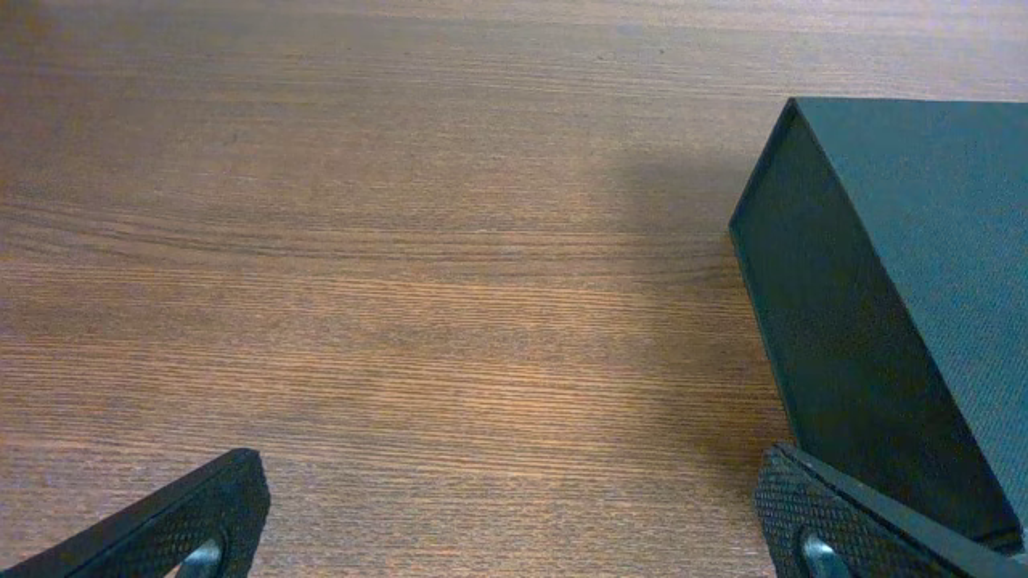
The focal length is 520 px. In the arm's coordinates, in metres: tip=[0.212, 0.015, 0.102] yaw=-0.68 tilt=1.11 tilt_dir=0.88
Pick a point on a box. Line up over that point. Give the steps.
Box: at (879, 225)
Going straight down, the gripper lands: below the picture
Offset right in the picture ~ 0.128 m
Offset up in the picture ~ 0.096 m
Picture right, in the arm's axes = (cos(yaw), sin(yaw)) = (cos(-0.68), sin(-0.68)) = (0.778, -0.629)
Picture up, in the arm's axes = (-sin(yaw), cos(yaw)) = (0.629, 0.778)
Move = offset right * picture right + offset up * picture up = 0.128 * (0.778, -0.629) + 0.096 * (0.629, 0.778) = (0.160, -0.006) m
Target = tip + move = (0.212, 0.015) + (0.160, -0.006) = (0.372, 0.009) m
Distance to move = sqrt(0.160**2 + (-0.006)**2) = 0.160 m
Lined up before moving (within 0.02 m)? 0.160 >= 0.02, so no
